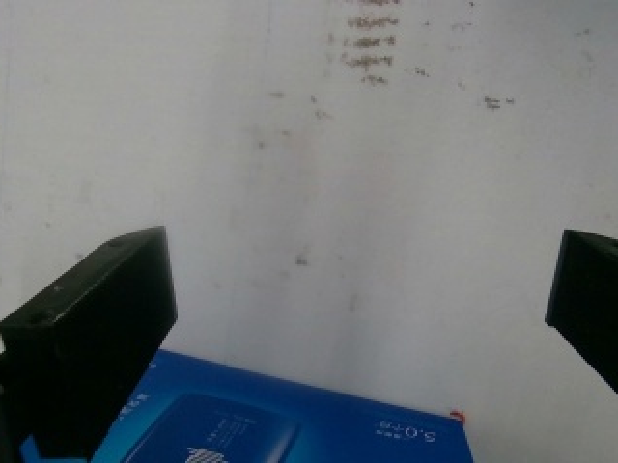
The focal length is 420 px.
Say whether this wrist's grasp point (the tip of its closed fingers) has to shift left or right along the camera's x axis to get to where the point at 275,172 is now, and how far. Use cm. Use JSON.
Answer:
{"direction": "left", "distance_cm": 3.3}

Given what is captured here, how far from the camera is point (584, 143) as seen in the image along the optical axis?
228 millimetres

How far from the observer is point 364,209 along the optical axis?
252 millimetres

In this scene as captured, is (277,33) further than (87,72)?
No

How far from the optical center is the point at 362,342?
0.26m

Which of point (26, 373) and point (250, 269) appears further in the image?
point (250, 269)

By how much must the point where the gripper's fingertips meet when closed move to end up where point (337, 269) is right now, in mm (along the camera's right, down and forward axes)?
(5, 16, 145)

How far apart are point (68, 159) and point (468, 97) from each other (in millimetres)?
259

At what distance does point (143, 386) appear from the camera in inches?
9.17

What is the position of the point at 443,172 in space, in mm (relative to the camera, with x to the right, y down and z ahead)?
(78, -34, 242)

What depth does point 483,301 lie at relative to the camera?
0.24m

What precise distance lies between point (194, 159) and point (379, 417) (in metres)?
0.19

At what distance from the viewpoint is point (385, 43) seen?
0.24 metres

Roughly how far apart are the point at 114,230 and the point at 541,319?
0.897 feet

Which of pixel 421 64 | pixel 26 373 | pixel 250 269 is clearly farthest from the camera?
pixel 250 269

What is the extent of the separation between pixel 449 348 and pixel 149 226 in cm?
20.5

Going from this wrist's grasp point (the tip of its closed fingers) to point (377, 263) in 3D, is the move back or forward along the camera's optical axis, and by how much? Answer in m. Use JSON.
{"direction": "forward", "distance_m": 0.140}

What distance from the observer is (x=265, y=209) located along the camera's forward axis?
26.3 centimetres

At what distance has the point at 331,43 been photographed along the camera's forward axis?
247mm

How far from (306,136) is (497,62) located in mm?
116

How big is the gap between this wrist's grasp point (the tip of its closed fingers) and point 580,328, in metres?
0.05

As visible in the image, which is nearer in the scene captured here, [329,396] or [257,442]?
[257,442]

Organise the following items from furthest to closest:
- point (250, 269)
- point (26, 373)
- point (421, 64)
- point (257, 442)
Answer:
point (250, 269), point (421, 64), point (257, 442), point (26, 373)

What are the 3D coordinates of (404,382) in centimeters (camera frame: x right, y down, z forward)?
(5.9, 9.3, 25.6)

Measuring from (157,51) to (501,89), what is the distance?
0.21 metres

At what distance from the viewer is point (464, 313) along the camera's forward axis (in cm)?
24.7

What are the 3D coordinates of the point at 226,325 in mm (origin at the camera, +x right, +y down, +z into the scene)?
(-53, 61, 274)
